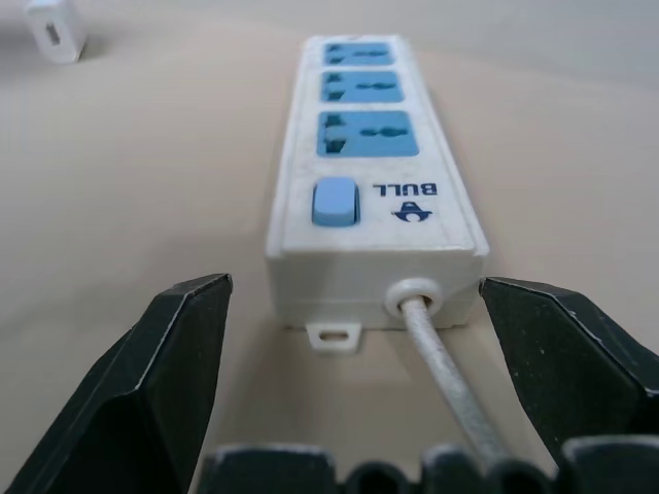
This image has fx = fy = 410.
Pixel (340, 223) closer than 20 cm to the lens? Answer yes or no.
Yes
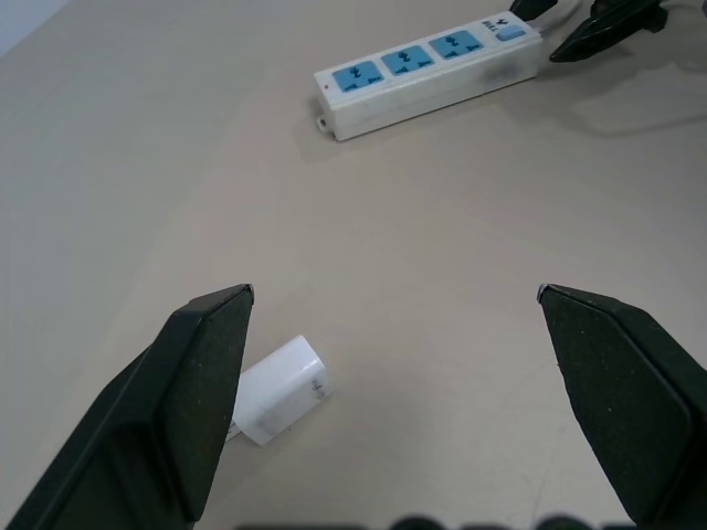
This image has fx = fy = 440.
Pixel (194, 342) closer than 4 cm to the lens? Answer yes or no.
No
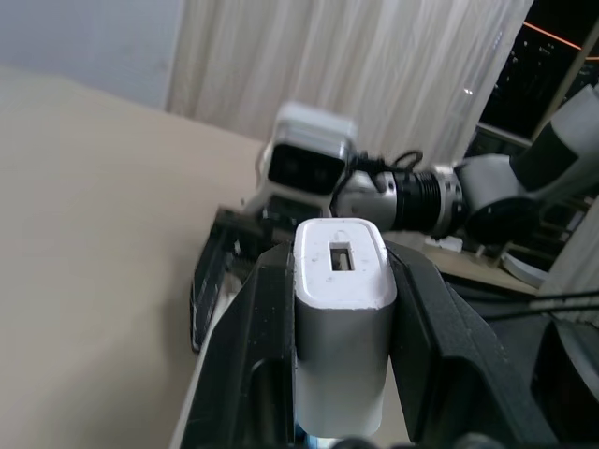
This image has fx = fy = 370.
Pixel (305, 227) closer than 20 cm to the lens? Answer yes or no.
Yes
